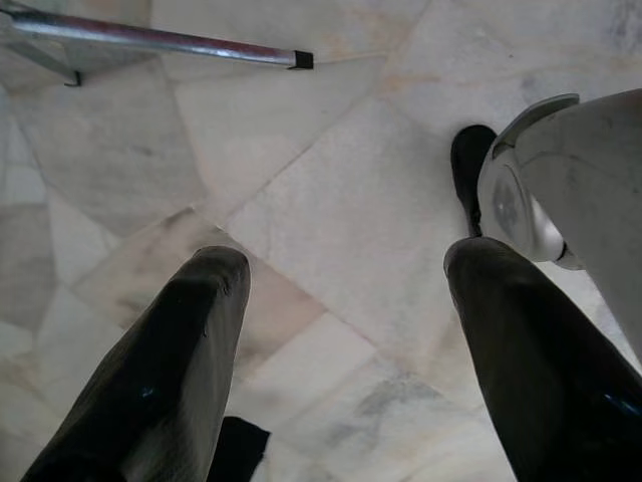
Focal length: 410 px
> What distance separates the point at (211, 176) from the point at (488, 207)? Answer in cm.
46.6
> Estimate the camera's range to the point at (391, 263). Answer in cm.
64.7
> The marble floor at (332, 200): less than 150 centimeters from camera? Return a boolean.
true
